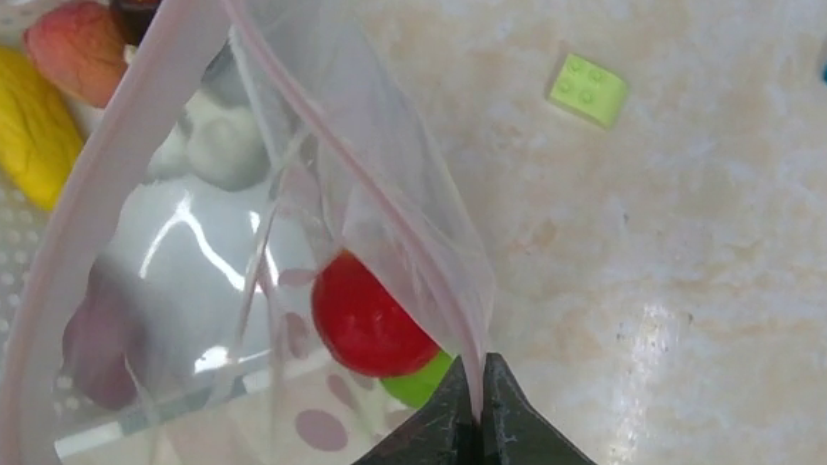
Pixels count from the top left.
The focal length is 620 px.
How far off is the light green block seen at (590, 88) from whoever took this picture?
~42 cm

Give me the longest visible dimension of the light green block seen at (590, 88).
~5 cm

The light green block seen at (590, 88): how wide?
~3 cm

